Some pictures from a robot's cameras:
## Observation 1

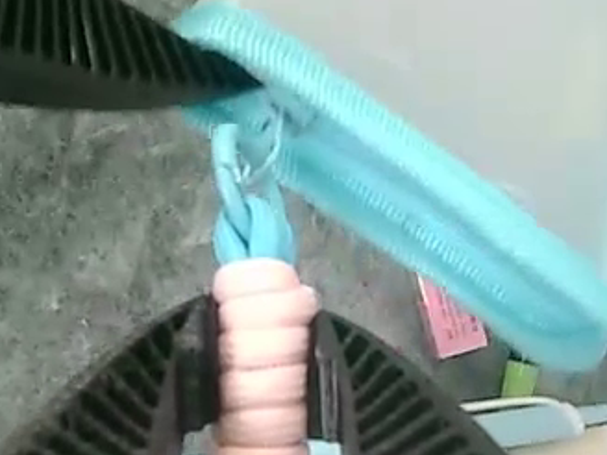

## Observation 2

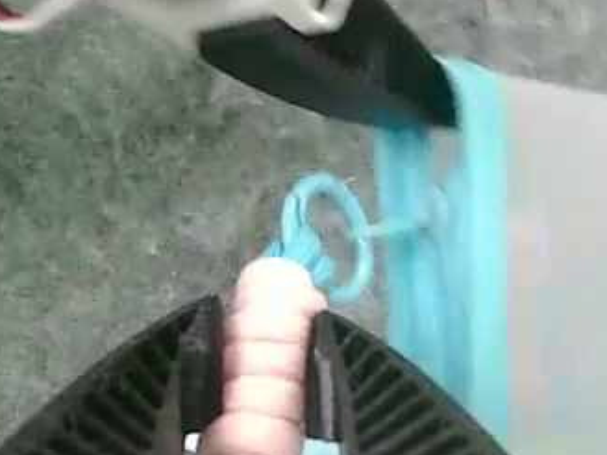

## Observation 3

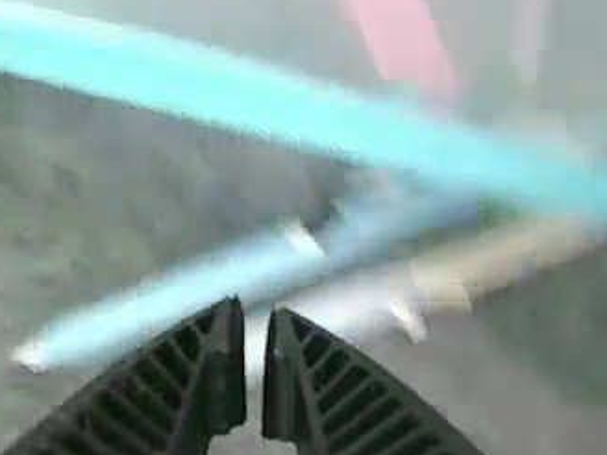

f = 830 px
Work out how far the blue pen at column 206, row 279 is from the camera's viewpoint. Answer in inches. 7.9 inches
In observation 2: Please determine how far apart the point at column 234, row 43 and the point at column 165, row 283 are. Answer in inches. 5.4 inches
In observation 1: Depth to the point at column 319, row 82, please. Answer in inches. 6.5 inches
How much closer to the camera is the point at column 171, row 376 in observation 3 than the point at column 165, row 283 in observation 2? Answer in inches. 5.7 inches
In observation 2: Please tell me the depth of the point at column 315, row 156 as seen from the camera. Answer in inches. 10.7 inches
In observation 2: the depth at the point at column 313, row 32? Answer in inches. 5.4 inches
